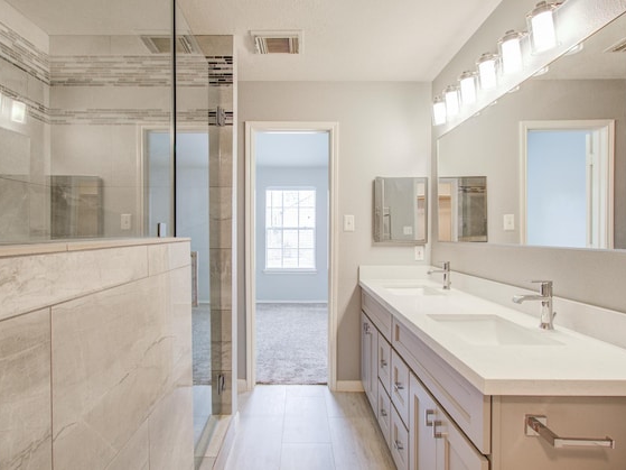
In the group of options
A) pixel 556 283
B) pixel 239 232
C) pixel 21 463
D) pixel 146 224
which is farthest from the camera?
pixel 239 232

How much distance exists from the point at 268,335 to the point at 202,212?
2603 mm

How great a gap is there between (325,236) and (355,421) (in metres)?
4.02

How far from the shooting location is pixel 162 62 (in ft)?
4.56

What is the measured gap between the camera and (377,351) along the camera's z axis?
2.05 meters

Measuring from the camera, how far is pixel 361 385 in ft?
8.54

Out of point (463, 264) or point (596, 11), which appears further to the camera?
point (463, 264)

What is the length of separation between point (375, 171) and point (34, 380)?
2.41 metres

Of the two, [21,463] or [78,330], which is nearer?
[21,463]

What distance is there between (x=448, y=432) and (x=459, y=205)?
4.90 feet

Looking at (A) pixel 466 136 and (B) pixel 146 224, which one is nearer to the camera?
(B) pixel 146 224

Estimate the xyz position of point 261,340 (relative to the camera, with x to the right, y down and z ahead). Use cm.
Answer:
(-60, 122, 391)

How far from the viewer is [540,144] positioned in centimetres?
146

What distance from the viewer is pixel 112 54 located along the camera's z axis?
1036mm

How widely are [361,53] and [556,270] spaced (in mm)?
1679

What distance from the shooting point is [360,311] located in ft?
8.57

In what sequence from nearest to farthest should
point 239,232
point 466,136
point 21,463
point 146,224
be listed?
1. point 21,463
2. point 146,224
3. point 466,136
4. point 239,232

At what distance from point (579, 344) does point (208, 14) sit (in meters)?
2.21

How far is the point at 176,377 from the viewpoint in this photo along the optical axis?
1.18 m

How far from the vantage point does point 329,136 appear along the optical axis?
2.62 meters

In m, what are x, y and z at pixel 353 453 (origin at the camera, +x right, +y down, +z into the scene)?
(0.22, 1.20, 1.87)

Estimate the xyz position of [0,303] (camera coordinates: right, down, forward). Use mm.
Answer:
(-432, 94, 450)

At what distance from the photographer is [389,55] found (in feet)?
7.35
